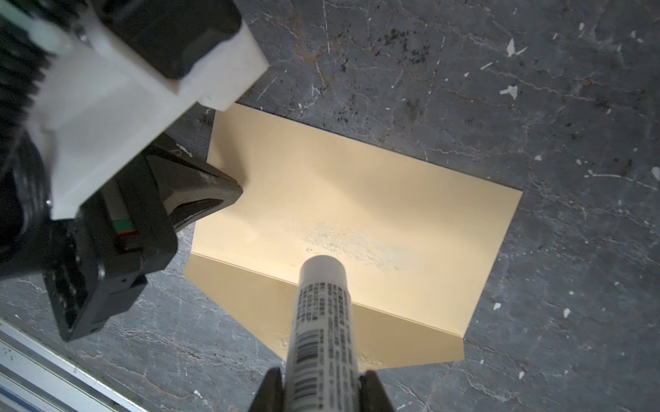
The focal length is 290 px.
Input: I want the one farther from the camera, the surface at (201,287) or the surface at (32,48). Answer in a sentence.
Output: When the surface at (201,287) and the surface at (32,48) are compared by camera distance, the farther is the surface at (201,287).
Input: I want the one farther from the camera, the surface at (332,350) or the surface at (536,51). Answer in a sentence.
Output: When the surface at (332,350) and the surface at (536,51) are compared by camera distance, the farther is the surface at (536,51).
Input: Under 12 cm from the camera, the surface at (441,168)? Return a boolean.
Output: False
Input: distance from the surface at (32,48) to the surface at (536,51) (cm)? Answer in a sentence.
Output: The real-world distance between the surface at (32,48) and the surface at (536,51) is approximately 24.3 cm.
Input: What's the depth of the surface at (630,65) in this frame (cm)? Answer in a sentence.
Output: From the lens, the surface at (630,65) is about 19.2 cm away.
